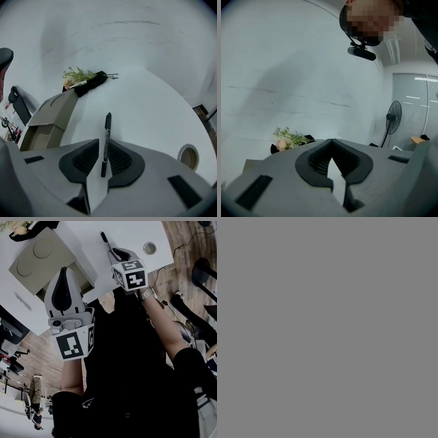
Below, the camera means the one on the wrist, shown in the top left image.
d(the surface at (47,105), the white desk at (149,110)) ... 397 millimeters
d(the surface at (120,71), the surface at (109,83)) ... 162 millimeters
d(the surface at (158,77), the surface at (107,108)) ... 314 millimeters
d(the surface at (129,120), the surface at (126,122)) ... 11 millimeters
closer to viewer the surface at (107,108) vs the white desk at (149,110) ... the white desk at (149,110)
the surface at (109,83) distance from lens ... 315 millimeters
